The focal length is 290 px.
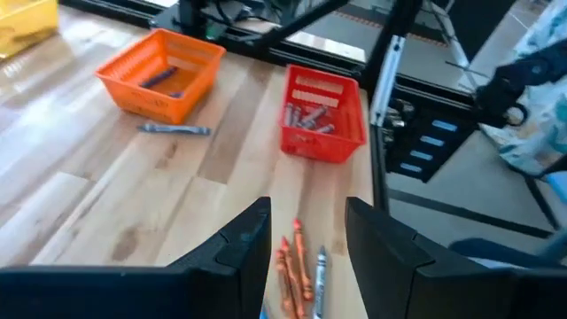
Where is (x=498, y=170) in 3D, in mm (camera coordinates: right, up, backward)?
(1422, -59, -1897)

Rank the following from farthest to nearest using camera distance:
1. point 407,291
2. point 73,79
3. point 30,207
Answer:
point 73,79 > point 30,207 > point 407,291

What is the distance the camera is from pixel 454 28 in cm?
329.2

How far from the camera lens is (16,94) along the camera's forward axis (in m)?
0.368

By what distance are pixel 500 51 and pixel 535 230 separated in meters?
1.811

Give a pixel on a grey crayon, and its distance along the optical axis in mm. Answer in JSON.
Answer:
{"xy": [173, 130], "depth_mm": 376}

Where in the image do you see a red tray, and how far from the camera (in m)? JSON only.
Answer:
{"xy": [321, 115], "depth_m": 0.464}

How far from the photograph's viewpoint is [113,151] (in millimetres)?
340

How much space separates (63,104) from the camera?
0.373 metres

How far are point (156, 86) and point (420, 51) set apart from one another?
3163 millimetres

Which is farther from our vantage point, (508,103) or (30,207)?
(508,103)

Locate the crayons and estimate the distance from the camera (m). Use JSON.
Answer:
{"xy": [303, 262], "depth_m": 0.288}

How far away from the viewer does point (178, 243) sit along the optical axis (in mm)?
282

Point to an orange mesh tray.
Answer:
[159, 73]

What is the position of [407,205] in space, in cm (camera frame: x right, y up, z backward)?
(64.8, -23.1, -152.4)

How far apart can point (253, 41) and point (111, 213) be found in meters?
0.385

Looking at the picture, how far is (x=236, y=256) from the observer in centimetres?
6.2

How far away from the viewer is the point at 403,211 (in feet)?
4.891

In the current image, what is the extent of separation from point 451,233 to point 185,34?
1520 mm

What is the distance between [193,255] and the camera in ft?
0.204

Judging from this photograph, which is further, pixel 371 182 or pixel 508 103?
pixel 508 103
